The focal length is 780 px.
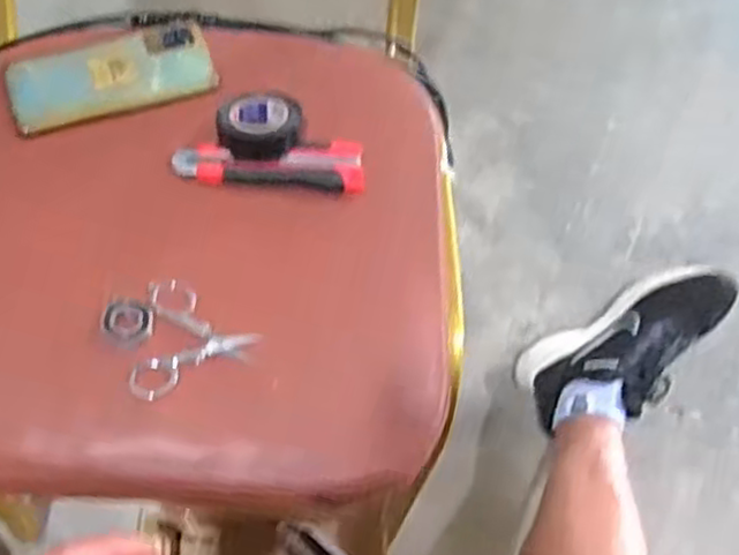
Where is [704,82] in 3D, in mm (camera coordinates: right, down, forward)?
(492, -289, 1249)

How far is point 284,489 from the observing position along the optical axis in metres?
0.484

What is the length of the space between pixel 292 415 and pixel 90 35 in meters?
0.360

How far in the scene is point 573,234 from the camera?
1.128m

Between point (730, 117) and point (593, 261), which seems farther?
point (730, 117)

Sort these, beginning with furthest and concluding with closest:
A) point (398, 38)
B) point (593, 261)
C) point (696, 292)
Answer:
point (593, 261), point (696, 292), point (398, 38)

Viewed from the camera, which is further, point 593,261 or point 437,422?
point 593,261

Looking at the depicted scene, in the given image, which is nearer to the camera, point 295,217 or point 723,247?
point 295,217

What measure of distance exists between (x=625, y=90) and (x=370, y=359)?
85.1 cm

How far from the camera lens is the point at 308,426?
507mm

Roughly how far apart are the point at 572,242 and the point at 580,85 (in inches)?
10.30

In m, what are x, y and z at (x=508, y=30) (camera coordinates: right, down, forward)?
(0.210, -0.381, 1.259)

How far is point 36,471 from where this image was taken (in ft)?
1.562

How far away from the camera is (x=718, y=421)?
1.030 m

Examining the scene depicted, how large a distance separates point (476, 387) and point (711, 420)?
0.957ft

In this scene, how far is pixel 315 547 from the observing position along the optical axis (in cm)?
35.0

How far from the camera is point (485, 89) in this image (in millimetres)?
1210

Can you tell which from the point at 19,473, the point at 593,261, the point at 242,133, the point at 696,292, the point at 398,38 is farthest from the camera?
the point at 593,261

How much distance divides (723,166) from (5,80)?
3.272 ft

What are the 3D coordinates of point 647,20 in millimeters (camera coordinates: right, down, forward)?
(421, -395, 1284)

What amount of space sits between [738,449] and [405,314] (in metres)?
0.650

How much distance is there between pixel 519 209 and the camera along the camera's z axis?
3.767ft

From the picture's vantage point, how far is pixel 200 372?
509 mm
